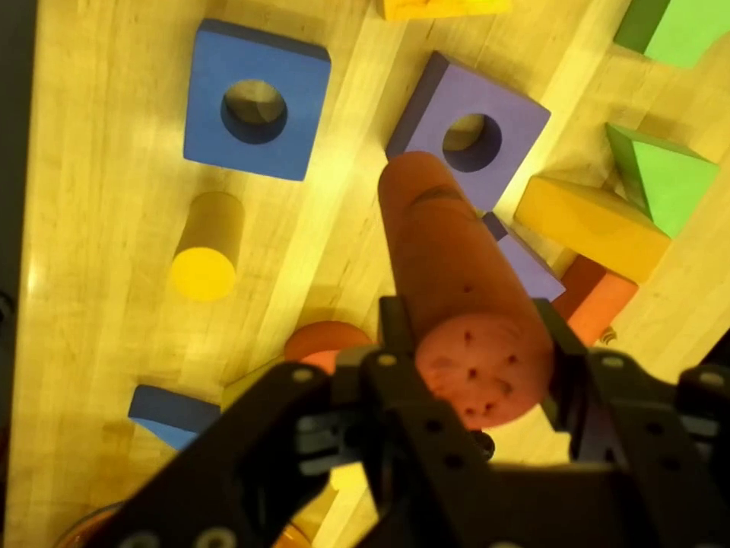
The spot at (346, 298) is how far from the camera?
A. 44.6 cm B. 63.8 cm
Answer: A.
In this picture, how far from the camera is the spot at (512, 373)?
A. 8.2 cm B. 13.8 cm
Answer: B.
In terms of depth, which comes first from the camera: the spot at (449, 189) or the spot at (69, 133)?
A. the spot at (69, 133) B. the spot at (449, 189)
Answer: B.
